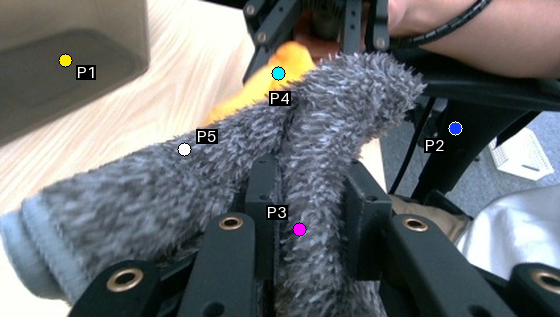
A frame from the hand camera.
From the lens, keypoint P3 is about eighty-five millimetres away.
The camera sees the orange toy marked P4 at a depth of one hundred seventy-two millimetres.
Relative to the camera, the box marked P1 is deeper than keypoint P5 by one hundred fifty-seven millimetres.
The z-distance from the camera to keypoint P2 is four hundred twenty-seven millimetres.
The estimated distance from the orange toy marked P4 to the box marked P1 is two hundred seven millimetres.
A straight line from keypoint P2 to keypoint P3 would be four hundred thirty-two millimetres long.
